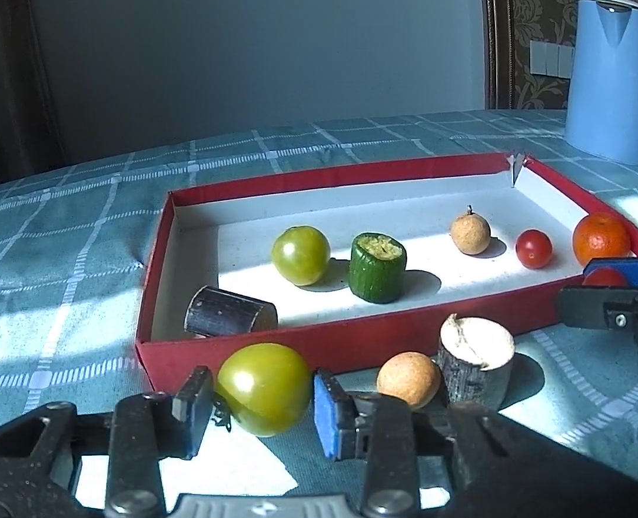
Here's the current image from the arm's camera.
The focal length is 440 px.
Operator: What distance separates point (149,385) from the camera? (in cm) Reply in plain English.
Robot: 19.2 centimeters or so.
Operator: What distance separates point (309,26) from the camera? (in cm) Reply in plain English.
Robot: 101.9 centimeters or so.
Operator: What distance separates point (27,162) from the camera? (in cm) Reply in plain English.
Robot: 98.1 centimeters or so.
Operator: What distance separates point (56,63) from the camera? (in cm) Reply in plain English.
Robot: 101.0 centimeters or so.
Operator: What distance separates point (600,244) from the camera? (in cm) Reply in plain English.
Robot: 24.9 centimeters or so.
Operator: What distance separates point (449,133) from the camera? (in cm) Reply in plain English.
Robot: 56.2 centimeters or so.
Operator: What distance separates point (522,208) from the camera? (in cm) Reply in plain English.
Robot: Depth: 35.1 centimeters.
